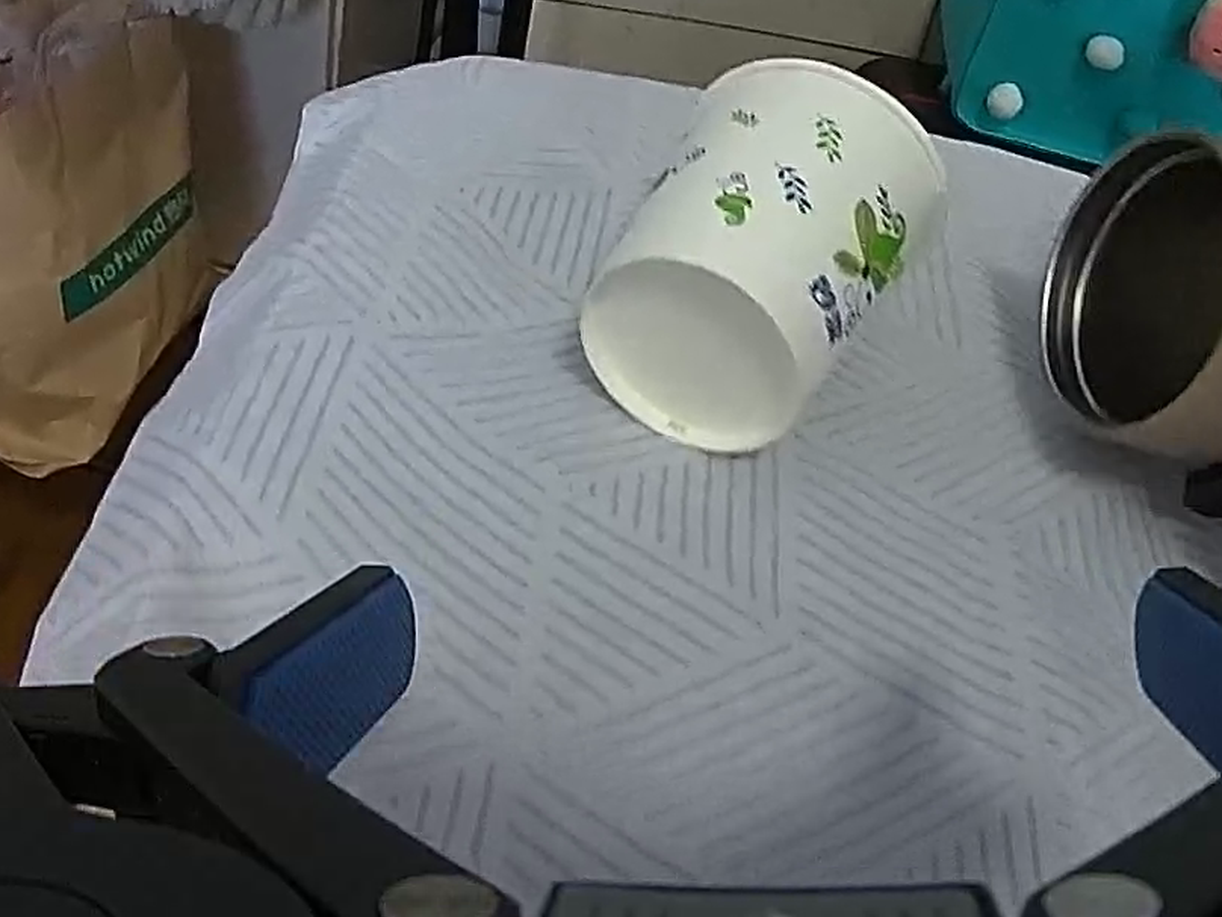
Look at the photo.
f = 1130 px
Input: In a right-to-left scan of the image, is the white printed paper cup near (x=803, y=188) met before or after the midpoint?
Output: before
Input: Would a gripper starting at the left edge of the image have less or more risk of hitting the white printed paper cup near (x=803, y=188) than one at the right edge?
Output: less
